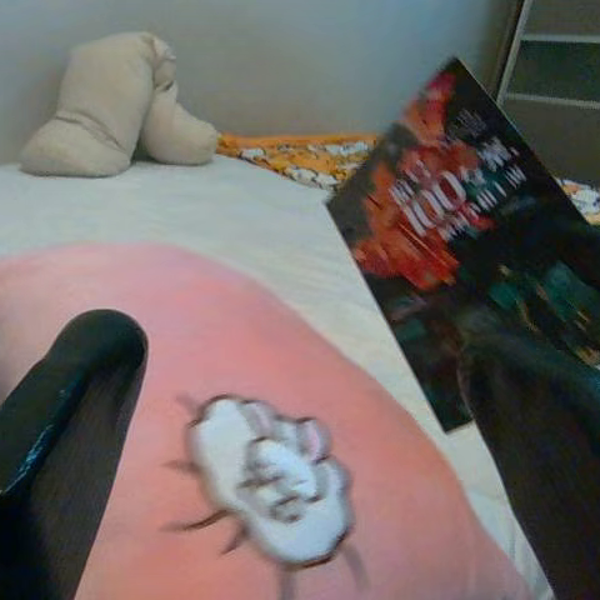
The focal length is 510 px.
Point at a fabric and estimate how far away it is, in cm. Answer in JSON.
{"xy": [54, 150], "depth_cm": 107.2}
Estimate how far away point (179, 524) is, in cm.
19.4
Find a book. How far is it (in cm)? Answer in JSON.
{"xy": [444, 218], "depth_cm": 32.3}
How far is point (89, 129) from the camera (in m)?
1.12
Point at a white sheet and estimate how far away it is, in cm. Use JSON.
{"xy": [88, 209], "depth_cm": 91.5}
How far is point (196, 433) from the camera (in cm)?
22.7
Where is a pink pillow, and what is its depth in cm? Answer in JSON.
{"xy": [276, 478], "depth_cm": 22.0}
